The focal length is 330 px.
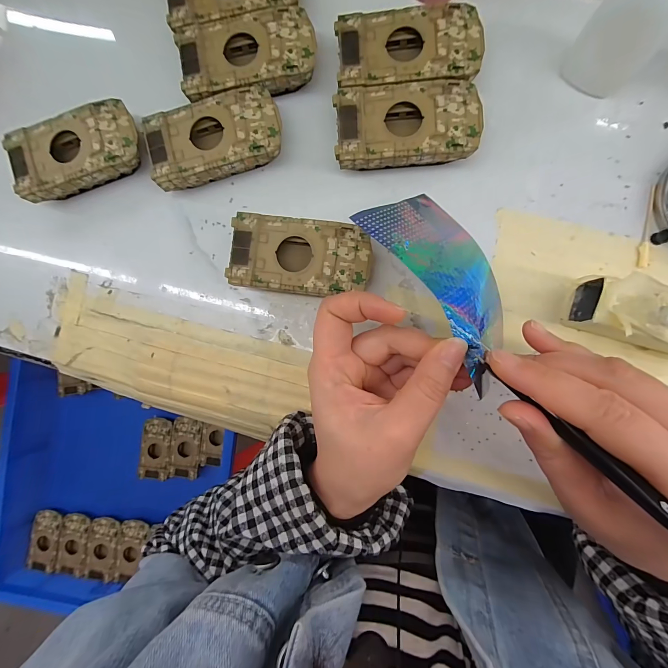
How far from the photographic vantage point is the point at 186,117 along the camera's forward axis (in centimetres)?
23.0

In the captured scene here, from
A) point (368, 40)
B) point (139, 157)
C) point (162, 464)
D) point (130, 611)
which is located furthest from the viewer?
point (162, 464)

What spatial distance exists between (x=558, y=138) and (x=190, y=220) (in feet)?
0.91

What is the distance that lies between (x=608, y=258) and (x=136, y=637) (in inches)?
14.43

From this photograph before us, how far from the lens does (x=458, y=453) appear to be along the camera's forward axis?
234mm

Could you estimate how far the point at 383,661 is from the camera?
0.17m

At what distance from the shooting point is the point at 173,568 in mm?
252

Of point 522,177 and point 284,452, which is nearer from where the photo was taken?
point 284,452

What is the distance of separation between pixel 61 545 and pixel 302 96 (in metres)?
0.75

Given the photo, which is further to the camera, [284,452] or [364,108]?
[364,108]

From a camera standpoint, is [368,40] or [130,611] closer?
[130,611]

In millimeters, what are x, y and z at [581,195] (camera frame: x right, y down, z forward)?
(175, -98, 229)

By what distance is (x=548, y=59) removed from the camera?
0.756 feet

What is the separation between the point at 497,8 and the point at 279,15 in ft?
0.53

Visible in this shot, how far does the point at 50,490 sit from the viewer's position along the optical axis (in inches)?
22.10

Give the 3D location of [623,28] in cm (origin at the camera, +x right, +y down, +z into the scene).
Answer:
(17.1, -18.1, 19.1)

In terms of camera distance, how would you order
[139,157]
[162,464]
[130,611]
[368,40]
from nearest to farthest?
[130,611], [368,40], [139,157], [162,464]

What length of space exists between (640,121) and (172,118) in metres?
0.33

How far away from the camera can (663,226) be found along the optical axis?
22.1cm

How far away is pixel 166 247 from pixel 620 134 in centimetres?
34.3

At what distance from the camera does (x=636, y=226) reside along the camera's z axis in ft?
0.74

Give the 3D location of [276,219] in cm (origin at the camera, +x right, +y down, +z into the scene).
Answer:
(-3.9, -7.9, 22.4)

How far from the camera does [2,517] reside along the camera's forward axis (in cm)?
50.5
